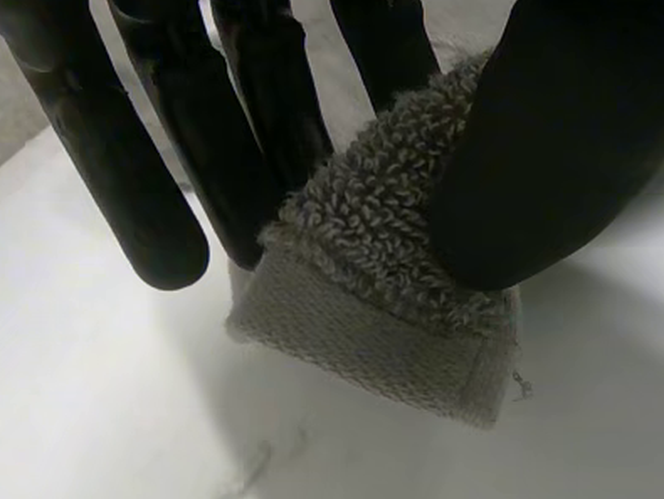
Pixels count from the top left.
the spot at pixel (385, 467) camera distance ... 12.7cm
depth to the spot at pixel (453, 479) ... 11.9cm
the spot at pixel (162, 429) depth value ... 17.3cm
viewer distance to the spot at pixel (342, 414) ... 14.3cm
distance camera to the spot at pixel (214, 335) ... 19.2cm
